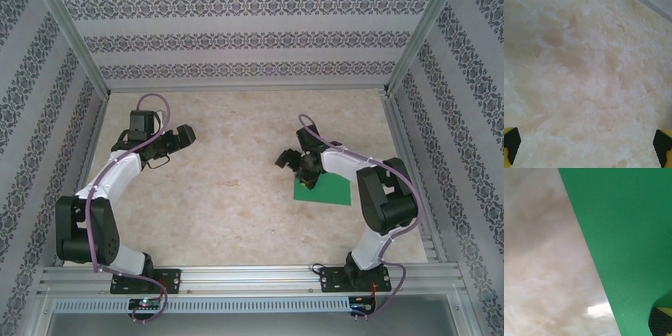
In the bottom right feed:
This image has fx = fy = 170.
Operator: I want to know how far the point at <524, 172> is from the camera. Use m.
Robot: Estimated at 0.089 m.
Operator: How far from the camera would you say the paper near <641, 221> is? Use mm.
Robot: It's about 81 mm away.
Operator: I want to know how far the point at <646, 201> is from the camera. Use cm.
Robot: Roughly 7.7 cm.
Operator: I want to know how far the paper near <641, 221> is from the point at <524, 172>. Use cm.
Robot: Estimated: 6.5 cm.
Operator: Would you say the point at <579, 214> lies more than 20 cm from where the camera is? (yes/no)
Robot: No
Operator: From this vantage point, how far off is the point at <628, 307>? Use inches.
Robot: Roughly 3.9 in from the viewpoint.
